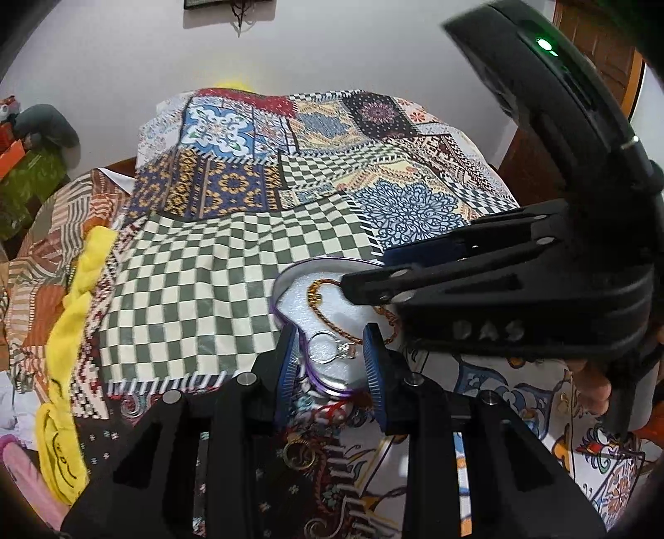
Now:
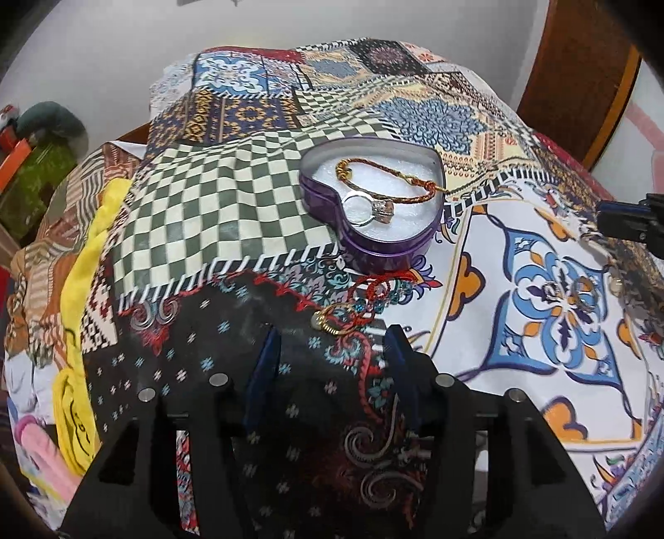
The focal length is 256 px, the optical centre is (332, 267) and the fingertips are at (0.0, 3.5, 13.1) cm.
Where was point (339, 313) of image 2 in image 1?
[302, 431]
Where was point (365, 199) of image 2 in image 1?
[330, 338]
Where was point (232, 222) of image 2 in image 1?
[209, 336]
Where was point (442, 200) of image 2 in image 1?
[404, 337]
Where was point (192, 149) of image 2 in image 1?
[173, 224]
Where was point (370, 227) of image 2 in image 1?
[333, 364]
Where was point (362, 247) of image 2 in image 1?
[324, 385]
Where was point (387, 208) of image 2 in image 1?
[350, 352]
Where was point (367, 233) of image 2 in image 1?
[329, 371]
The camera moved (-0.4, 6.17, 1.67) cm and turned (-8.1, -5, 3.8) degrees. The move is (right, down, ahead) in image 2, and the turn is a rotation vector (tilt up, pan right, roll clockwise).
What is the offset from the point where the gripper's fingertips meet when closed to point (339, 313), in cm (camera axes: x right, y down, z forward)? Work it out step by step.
Same point in image 1: (302, 431)
Lens distortion: too large to triangulate
Estimated depth: about 14.0 cm
Right of the camera = (x - centre x) * depth / focal length = (339 - 332) * 14.0 / 256 = 0.4 cm
Down from the camera = (y - centre y) * depth / focal length = (313 - 267) * 14.0 / 256 = 2.5 cm
From the fingertips = (right, down, depth) - fingertips = (0.4, 2.5, 14.0) - (0.0, 3.5, 13.1) = (0.4, -1.0, 0.9) cm
Is that point where the fingertips would close? maybe
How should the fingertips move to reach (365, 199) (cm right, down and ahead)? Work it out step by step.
Same point in image 1: (330, 338)
Lens distortion: small
With the camera's turn undone = (330, 338) rotated by (8.1, 5, -3.8) degrees = (356, 300)
Disparity in y = 300 - 199 = 101 px
Pixels from centre = 300 - 267 = 33 px
Depth = (focal length * move down - pixels from centre * move ahead) / disparity = (256 * 6.17 - 33 * 1.67) / 101 = (1579.52 - 55.11) / 101 = 1524.41 / 101 = 15.1 cm
Right of the camera = (x - centre x) * depth / focal length = (365 - 332) * 15.1 / 256 = 1.9 cm
Down from the camera = (y - centre y) * depth / focal length = (199 - 267) * 15.1 / 256 = -4.0 cm
From the fingertips = (right, down, depth) - fingertips = (1.9, -4.0, 15.1) - (0.0, 3.5, 13.1) = (1.9, -7.5, 2.0) cm
Is that point where the fingertips would close? no
